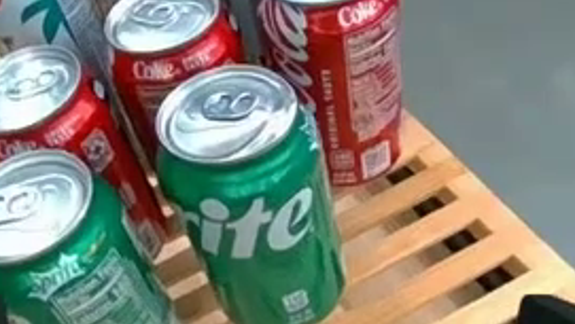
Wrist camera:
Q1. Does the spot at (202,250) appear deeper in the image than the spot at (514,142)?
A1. No

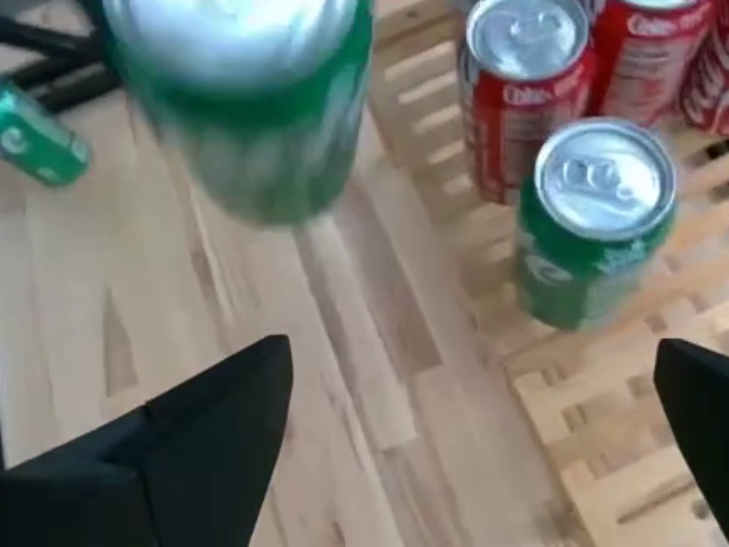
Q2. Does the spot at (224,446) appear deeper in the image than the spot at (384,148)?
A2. No

